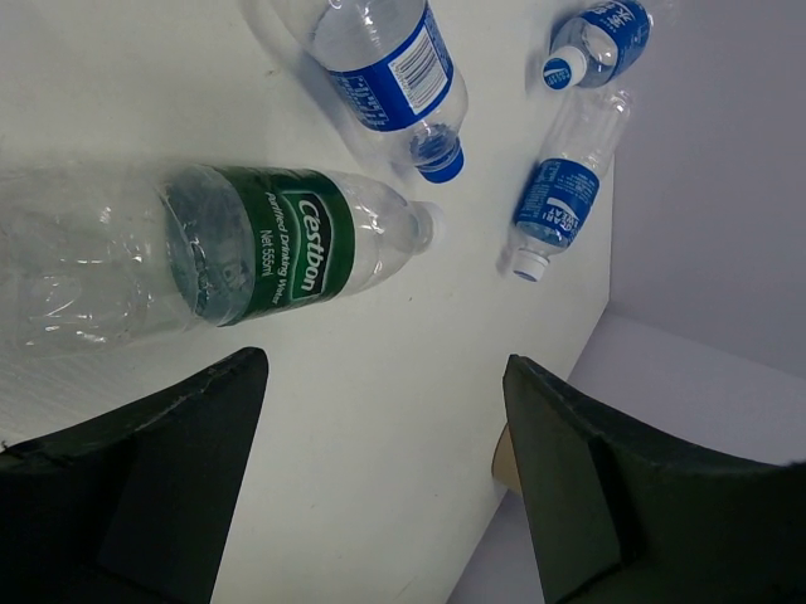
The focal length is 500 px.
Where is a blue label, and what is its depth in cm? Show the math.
Pixel: (391, 93)
Endpoints: (354, 110), (445, 47)
Size in pixels = sqrt((445 - 354)^2 + (110 - 47)^2) = 111 px
True size ≈ 5.2 cm
Distance from the camera = focal length * true size / size in pixels = 500 * 5.2 / 111 = 23.4 cm
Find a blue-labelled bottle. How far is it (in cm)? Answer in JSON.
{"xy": [606, 38], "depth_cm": 39.9}
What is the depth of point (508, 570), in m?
0.827
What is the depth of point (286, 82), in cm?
23.7
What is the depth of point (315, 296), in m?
0.214
